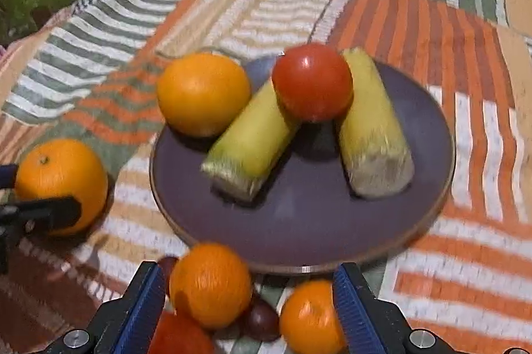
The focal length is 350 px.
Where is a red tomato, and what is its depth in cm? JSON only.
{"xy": [312, 79], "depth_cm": 17.9}
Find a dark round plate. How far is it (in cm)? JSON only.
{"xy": [305, 222], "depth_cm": 18.9}
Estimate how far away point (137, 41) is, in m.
0.372
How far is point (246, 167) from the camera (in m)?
0.189
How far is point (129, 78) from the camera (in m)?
0.316
